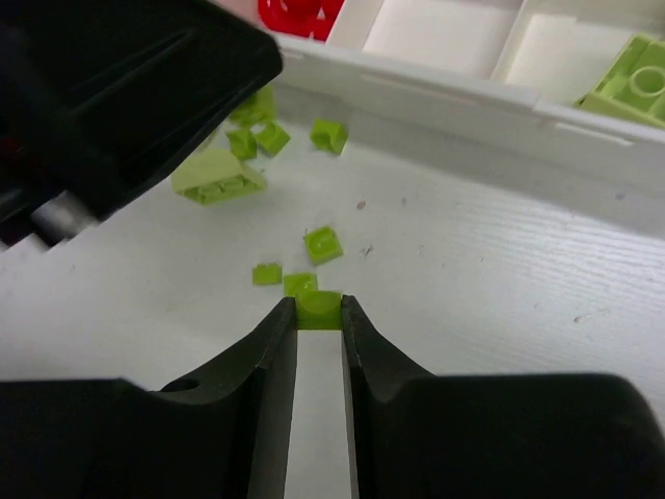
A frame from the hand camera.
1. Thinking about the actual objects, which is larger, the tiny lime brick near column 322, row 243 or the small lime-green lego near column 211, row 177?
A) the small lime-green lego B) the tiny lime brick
A)
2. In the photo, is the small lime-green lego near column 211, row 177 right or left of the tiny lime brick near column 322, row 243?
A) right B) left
B)
